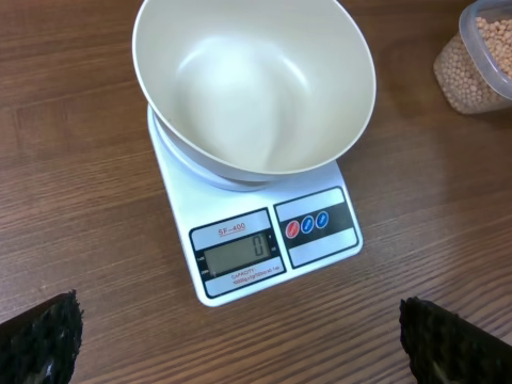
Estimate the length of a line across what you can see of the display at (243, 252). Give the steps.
Physical size: about 4.9 cm
Endpoints: (208, 264), (267, 244)
Size in pixels = sqrt((267 - 208)^2 + (264 - 244)^2) = 62 px
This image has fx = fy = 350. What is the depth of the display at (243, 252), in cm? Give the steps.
Distance = focal length * physical size / size in pixels = 350 * 4.9 / 62 = 27.7 cm
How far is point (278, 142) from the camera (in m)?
0.282
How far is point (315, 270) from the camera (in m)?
0.302
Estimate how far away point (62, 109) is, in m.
0.291
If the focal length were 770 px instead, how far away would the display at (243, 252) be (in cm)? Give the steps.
Distance = focal length * physical size / size in pixels = 770 * 4.9 / 62 = 60.9 cm
